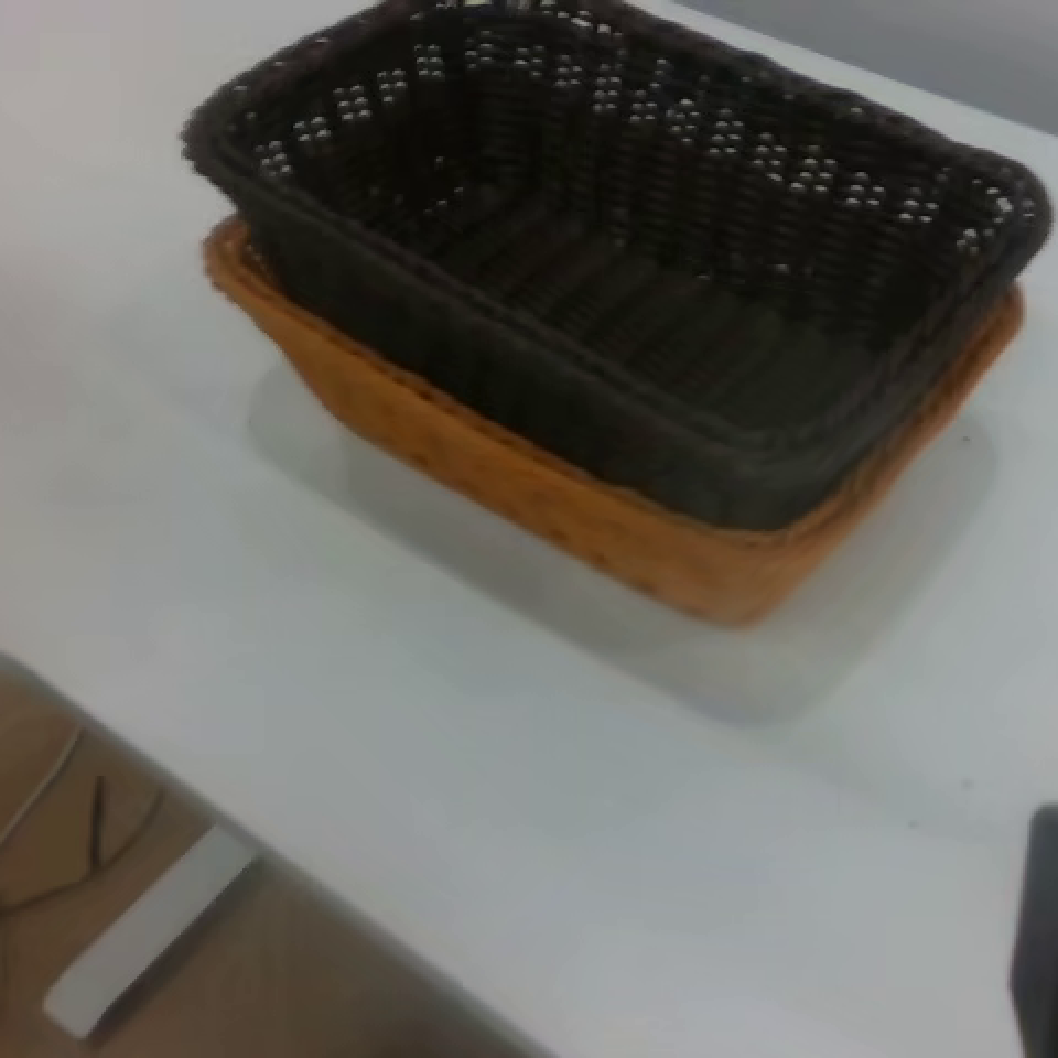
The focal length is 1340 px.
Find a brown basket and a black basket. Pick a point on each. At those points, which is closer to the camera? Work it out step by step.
Brown basket: pixel (724, 574), depth ≈ 45.4 cm
Black basket: pixel (679, 258), depth ≈ 62.0 cm
Depths: 45.4 < 62.0
Closer to the camera: brown basket
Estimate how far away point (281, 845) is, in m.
0.463
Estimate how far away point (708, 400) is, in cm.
57.3
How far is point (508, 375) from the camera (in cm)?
44.9
